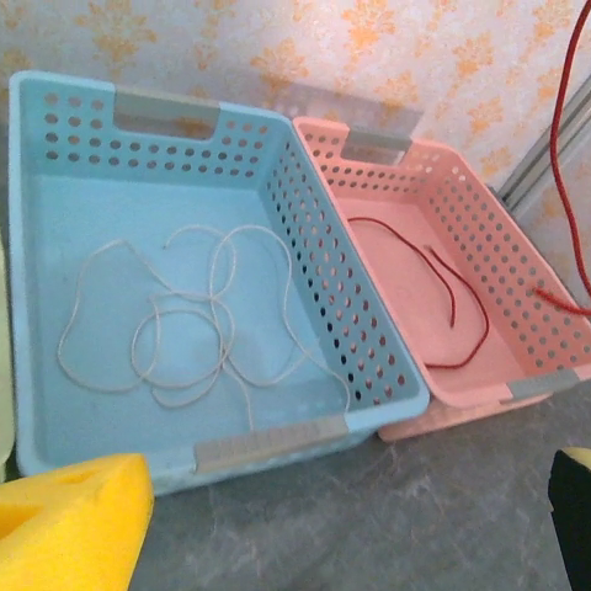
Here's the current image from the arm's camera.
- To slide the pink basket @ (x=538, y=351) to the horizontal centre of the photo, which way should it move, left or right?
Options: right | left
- left
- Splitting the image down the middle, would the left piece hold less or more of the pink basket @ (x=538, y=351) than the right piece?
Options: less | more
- less
